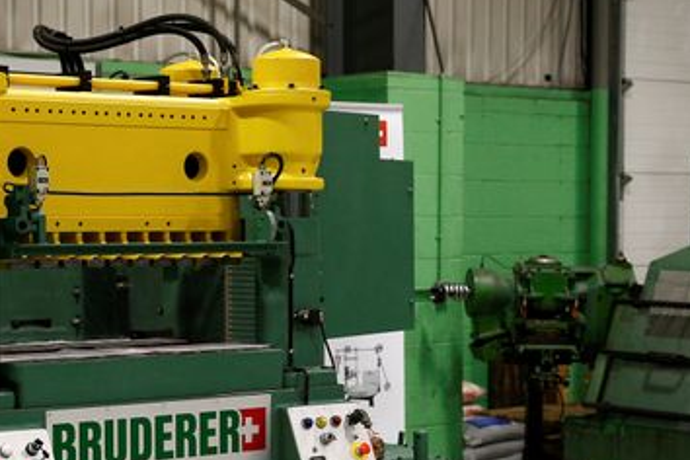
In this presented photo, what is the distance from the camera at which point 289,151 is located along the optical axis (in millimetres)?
4766

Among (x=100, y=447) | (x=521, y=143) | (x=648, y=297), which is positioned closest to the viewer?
(x=100, y=447)

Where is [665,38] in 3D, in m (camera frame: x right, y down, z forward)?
(1.97, -1.18, 10.35)

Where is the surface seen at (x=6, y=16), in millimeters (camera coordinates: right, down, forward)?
(-1610, -1013, 8005)

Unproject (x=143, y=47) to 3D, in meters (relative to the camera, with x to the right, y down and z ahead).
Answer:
(-1.02, -0.92, 8.48)

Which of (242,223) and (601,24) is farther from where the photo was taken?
(601,24)

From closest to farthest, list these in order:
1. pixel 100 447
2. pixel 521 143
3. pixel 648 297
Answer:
pixel 100 447 < pixel 648 297 < pixel 521 143

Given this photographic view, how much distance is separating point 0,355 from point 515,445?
4.85m

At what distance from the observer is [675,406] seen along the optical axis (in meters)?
7.51

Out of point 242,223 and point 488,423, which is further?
point 488,423

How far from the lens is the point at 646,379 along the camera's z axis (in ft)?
25.3

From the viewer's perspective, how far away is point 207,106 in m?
4.77

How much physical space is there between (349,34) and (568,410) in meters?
2.35

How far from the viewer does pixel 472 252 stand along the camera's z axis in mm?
9623

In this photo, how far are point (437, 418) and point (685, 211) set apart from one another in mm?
2544

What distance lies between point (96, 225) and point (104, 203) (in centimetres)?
6

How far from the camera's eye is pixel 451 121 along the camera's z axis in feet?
29.0

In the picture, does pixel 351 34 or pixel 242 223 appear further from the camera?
pixel 351 34

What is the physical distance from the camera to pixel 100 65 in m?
7.40

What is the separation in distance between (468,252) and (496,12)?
143cm

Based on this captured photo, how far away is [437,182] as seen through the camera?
881 cm

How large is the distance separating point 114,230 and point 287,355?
2.05 feet

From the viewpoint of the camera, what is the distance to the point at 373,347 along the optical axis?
8.11 m
